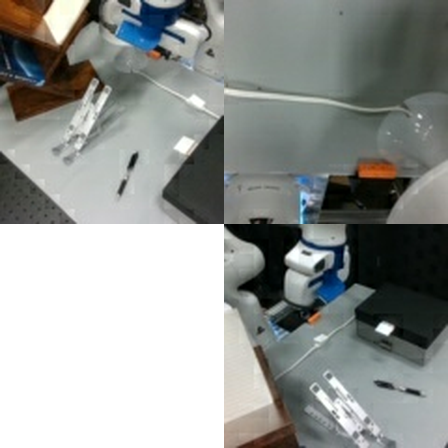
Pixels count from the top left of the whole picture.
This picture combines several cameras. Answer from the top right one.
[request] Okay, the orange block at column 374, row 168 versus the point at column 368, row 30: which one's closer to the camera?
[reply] point at column 368, row 30
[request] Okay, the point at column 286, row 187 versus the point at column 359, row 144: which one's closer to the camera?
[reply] point at column 359, row 144
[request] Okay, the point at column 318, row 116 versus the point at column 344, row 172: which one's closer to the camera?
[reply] point at column 318, row 116
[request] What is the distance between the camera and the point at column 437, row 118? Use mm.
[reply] 388
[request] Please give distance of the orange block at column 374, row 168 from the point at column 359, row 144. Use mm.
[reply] 49
